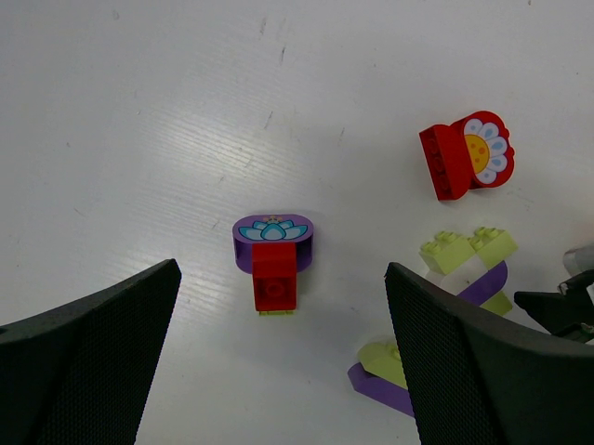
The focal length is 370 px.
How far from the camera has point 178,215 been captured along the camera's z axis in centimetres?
31.5

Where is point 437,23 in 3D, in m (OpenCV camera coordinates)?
(0.124, -0.176, 0.321)

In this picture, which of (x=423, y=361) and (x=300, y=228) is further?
(x=300, y=228)

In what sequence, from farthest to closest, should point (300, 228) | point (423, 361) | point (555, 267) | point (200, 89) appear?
1. point (555, 267)
2. point (200, 89)
3. point (300, 228)
4. point (423, 361)

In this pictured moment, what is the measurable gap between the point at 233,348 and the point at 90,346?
250 millimetres

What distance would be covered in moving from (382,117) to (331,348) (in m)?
0.21

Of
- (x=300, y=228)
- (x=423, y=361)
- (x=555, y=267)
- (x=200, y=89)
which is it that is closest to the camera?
(x=423, y=361)

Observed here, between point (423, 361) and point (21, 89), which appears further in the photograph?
point (21, 89)

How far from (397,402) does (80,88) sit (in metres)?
0.38

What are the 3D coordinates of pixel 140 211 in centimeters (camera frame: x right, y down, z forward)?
(-13.5, -1.0, 31.3)

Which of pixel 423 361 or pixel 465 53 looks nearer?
pixel 423 361

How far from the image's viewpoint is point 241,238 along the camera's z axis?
10.80 inches

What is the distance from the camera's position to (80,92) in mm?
306

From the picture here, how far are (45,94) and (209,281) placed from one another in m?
0.21

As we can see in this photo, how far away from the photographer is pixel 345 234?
12.72 inches

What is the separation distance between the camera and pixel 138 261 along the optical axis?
0.31m

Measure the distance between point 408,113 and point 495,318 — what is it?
263 millimetres

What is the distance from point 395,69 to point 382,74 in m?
0.01

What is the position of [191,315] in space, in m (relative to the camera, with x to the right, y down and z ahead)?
(-0.093, 0.082, 0.319)

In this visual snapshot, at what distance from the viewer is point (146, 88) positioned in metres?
0.31

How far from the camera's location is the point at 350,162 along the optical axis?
1.053 feet

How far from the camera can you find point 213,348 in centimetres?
32.1

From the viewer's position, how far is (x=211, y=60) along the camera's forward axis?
1.021 ft
